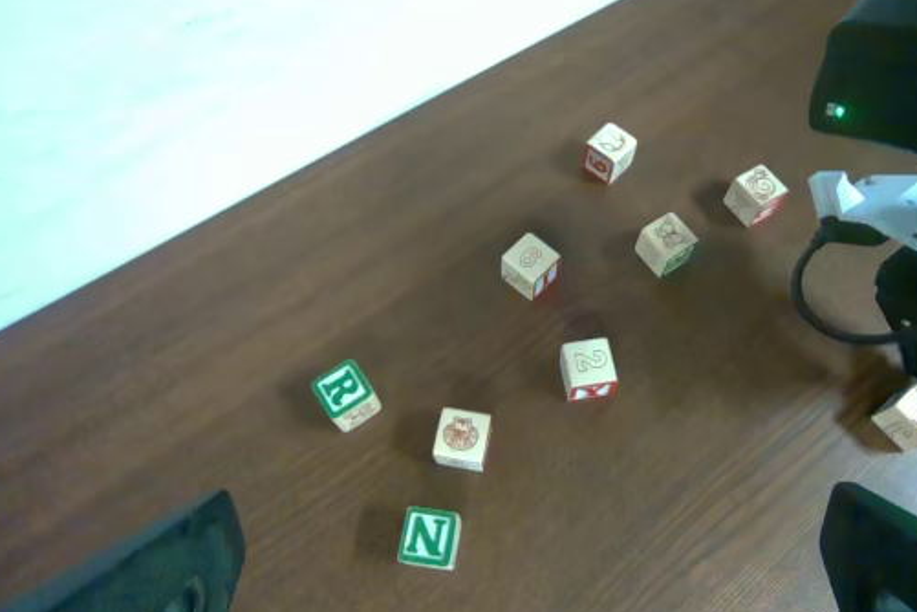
The camera sees the green-printed block @ (x=431, y=537) at a depth of 335 mm.
The span of the green-printed block @ (x=431, y=537) from edge to edge is 31 mm.
